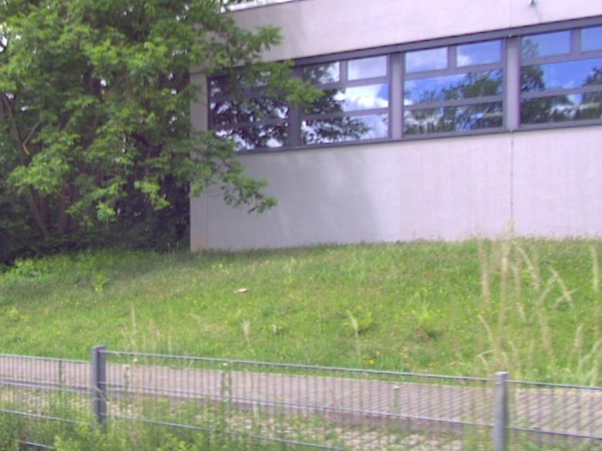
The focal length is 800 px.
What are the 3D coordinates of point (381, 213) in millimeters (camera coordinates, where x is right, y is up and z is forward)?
(2234, 308, 24127)

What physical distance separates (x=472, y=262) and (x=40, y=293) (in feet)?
33.5

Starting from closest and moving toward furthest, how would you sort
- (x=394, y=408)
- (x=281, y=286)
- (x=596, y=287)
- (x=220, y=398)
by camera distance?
1. (x=394, y=408)
2. (x=220, y=398)
3. (x=596, y=287)
4. (x=281, y=286)

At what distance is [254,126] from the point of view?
25599 millimetres

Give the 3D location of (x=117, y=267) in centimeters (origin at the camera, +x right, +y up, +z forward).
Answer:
(-522, -114, 2245)

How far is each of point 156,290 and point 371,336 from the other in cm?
614

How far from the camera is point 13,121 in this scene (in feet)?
75.6

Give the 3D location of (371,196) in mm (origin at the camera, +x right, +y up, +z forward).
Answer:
(1949, 810, 24209)

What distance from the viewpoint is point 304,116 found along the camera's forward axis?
25076 mm

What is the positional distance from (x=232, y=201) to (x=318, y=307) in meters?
11.5

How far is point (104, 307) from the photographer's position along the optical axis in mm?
16953

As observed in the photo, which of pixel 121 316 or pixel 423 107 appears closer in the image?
pixel 121 316

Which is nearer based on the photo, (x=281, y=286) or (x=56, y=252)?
(x=281, y=286)

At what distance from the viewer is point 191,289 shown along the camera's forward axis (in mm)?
16856

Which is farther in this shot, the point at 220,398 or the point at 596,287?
the point at 596,287

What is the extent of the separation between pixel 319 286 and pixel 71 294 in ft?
21.0

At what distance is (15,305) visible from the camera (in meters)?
18.6

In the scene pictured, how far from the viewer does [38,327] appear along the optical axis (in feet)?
54.3

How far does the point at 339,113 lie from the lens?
2476 cm

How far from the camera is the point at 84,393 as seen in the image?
33.0 feet

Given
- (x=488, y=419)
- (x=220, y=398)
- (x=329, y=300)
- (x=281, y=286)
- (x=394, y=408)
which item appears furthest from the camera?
(x=281, y=286)

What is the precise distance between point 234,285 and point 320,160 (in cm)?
889

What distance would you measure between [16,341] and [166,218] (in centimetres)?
2043
